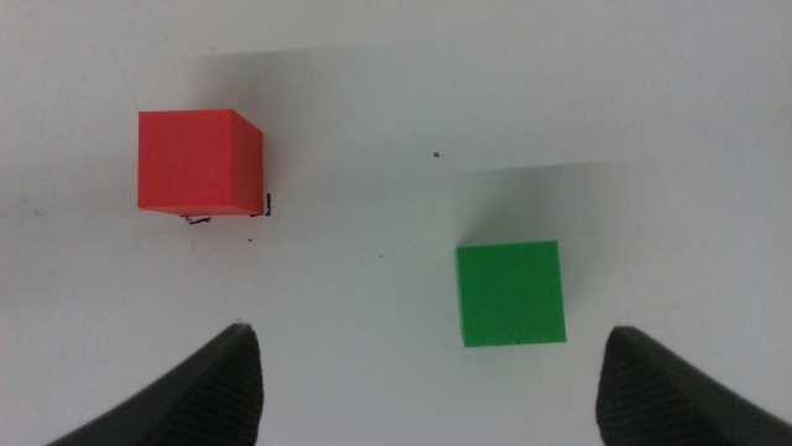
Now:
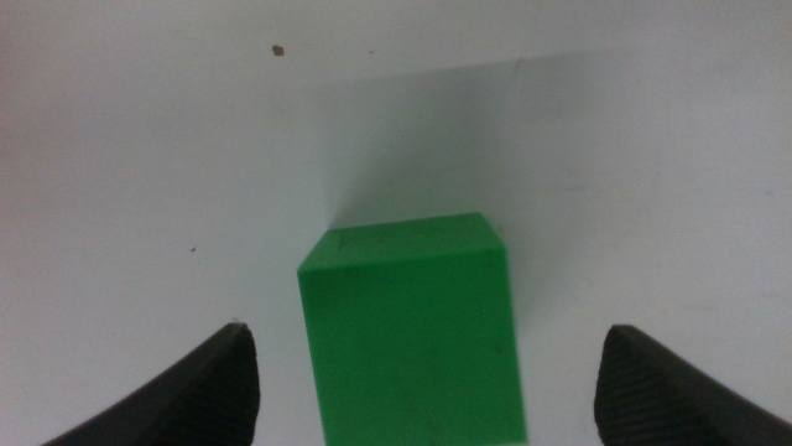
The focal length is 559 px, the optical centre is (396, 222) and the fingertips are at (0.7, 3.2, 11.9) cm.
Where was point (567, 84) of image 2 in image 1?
[589, 178]
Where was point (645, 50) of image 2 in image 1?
[633, 162]
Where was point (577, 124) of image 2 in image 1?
[595, 199]
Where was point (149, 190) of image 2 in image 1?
[361, 222]
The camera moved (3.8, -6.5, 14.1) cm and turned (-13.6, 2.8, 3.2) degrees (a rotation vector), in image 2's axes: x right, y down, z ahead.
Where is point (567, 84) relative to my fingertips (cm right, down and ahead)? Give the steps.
Same point in image 1: (589, 178)
Lens distortion: small
With the camera's turn undone = (589, 178) rotated by (13.6, -2.8, -3.2) degrees = (561, 31)
Disparity in y = 31 - 84 = -53 px
Pixels from centre = 31 - 222 = -191 px
Depth = (focal length · move down - pixels from centre · move ahead) / disparity = (559 · (-6.5) - (-191) · 14.1) / (-53) = (-3633.5 - (-2693.1)) / (-53) = -940.4 / (-53) = 17.7 cm
Right of the camera = (x - centre x) · depth / focal length = (567 - 396) · 17.7 / 559 = 5.4 cm
Down from the camera = (y - centre y) · depth / focal length = (84 - 222) · 17.7 / 559 = -4.4 cm
Offset = (right, down, depth) - fingertips = (5.4, -4.4, 17.7) - (0.7, 3.2, 11.9) = (4.7, -7.6, 5.8) cm
If I closed now, would that point be between the fingertips? no
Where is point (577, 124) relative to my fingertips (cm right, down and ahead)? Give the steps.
Same point in image 1: (595, 199)
Lens distortion: small
With the camera's turn undone = (595, 199) rotated by (13.6, -2.8, -3.2) degrees = (567, 53)
Disparity in y = 53 - 124 = -71 px
Pixels from centre = 53 - 222 = -169 px
Depth = (focal length · move down - pixels from centre · move ahead) / disparity = (559 · (-6.5) - (-169) · 14.1) / (-71) = (-3633.5 - (-2382.9)) / (-71) = -1250.6 / (-71) = 17.6 cm
Right of the camera = (x - centre x) · depth / focal length = (577 - 396) · 17.6 / 559 = 5.7 cm
Down from the camera = (y - centre y) · depth / focal length = (124 - 222) · 17.6 / 559 = -3.1 cm
Offset = (right, down, depth) - fingertips = (5.7, -3.1, 17.6) - (0.7, 3.2, 11.9) = (5.0, -6.3, 5.7) cm
If I closed now, would that point be between the fingertips? no
